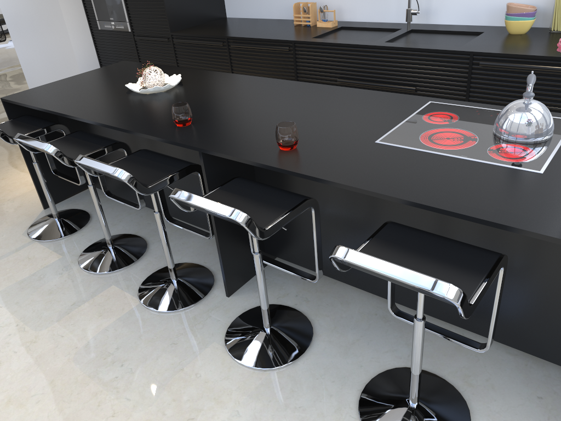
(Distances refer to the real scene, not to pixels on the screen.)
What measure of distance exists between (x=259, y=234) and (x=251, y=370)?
755mm

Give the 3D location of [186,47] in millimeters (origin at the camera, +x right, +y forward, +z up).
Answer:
(-921, 4764, 1598)

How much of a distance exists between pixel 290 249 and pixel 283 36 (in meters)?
2.28

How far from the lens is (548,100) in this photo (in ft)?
9.87

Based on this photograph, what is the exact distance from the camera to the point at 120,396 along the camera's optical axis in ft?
6.82

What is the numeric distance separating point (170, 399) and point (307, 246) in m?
0.97

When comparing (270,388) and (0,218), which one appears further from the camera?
(0,218)

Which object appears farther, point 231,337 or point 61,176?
point 61,176

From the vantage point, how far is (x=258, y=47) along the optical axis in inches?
165

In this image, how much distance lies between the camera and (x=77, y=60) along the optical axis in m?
5.58

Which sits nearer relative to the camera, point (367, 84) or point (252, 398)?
point (252, 398)

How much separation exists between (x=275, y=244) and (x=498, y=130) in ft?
4.09

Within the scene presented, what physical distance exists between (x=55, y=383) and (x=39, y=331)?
41 cm

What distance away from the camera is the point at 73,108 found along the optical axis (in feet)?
9.37

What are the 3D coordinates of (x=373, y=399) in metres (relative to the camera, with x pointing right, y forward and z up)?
(0.37, 1.92, -0.74)

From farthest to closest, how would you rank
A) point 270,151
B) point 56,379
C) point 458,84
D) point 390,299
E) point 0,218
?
point 0,218 → point 458,84 → point 56,379 → point 270,151 → point 390,299

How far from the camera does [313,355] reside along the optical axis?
2176 millimetres

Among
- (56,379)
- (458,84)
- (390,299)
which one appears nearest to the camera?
(390,299)

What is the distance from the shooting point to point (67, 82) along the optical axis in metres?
3.42

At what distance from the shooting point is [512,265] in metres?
1.83

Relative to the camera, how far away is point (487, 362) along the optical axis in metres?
2.06

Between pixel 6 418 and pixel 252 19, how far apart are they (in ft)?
13.9

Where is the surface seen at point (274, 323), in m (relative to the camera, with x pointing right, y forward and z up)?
(-0.03, 2.28, -0.53)
